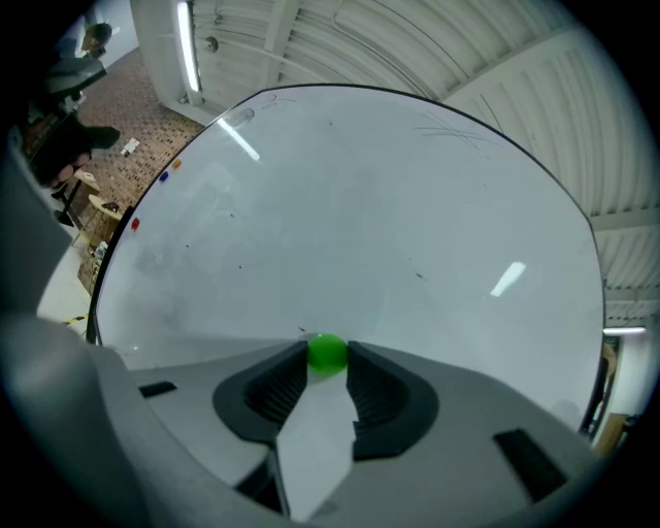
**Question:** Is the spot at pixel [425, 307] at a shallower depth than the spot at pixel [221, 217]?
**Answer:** yes

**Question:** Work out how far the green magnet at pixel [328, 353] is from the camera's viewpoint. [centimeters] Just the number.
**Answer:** 10.3

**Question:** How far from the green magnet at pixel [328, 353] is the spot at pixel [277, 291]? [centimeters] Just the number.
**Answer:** 6.2

